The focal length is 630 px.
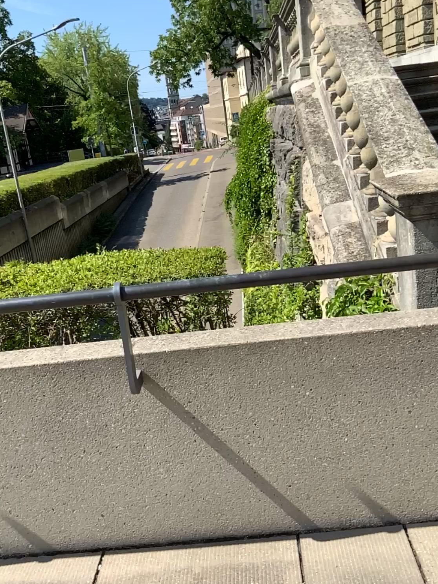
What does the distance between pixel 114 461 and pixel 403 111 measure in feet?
8.58

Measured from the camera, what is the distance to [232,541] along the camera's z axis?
2.39m

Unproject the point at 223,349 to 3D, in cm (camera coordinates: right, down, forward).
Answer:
(2, 20, 221)

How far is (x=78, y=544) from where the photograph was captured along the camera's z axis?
246 centimetres

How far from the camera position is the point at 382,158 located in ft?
11.4

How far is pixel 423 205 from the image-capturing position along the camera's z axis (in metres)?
2.93

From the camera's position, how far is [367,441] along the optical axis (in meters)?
2.31

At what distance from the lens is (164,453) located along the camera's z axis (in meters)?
2.33

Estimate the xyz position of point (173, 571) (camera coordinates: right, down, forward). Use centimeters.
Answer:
(-16, 99, 227)

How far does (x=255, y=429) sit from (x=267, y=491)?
262mm

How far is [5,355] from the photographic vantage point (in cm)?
225

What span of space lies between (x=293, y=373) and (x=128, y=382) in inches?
23.2

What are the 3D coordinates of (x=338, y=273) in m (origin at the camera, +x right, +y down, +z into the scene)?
(0.37, -0.06, 1.93)

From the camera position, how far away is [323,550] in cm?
226

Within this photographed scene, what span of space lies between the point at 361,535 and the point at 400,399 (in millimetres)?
520

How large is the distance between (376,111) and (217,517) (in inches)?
99.3

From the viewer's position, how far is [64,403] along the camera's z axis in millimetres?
2281
